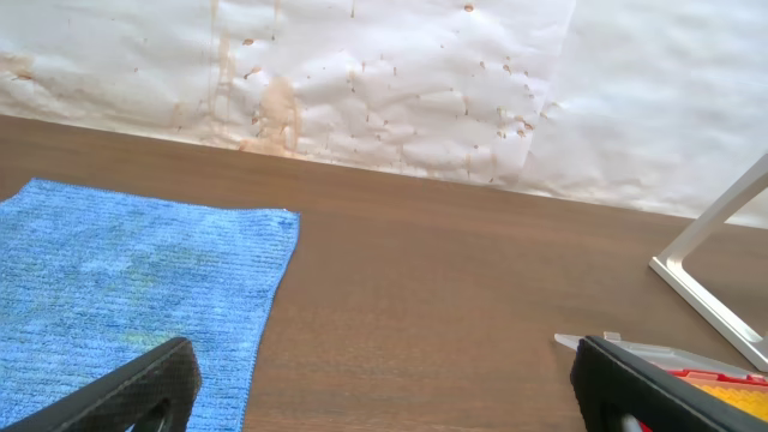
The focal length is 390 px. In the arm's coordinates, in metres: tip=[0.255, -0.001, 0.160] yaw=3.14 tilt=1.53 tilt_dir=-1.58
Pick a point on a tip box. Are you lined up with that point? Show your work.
Tip box: pixel (708, 378)
Spot straight below the gripper: below the image
Error right in the image ≈ 0.242 m
Error up in the image ≈ 0.123 m
Image right, in the arm's axes = (cos(yaw), sin(yaw)) = (cos(3.14), sin(3.14)) = (-1.000, 0.002)
Image up, in the arm's axes = (-sin(yaw), cos(yaw)) = (-0.002, -1.000)
Move = error right × image right + error up × image up = 0.242 × (-1.000, 0.002) + 0.123 × (-0.002, -1.000) = (-0.242, -0.123) m
Goal = tip + move = (0.255, -0.001) + (-0.242, -0.123) = (0.013, -0.124) m
Length of the move = √((-0.242)² + (-0.123)²) = 0.271 m
Lined up (within 0.02 m)? 0.271 ≥ 0.02, so no
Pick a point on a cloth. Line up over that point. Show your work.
Cloth: pixel (120, 288)
Spot straight below the gripper: below the image
Error right in the image ≈ -0.196 m
Error up in the image ≈ 0.170 m
Image right, in the arm's axes = (cos(yaw), sin(yaw)) = (cos(3.14), sin(3.14)) = (-1.000, 0.002)
Image up, in the arm's axes = (-sin(yaw), cos(yaw)) = (-0.002, -1.000)
Move = error right × image right + error up × image up = -0.196 × (-1.000, 0.002) + 0.170 × (-0.002, -1.000) = (0.196, -0.170) m
Goal = tip + move = (0.255, -0.001) + (0.196, -0.170) = (0.451, -0.171) m
Length of the move = √(0.196² + (-0.170)²) = 0.259 m
Lined up before moving (within 0.02 m)? 0.259 ≥ 0.02, so no
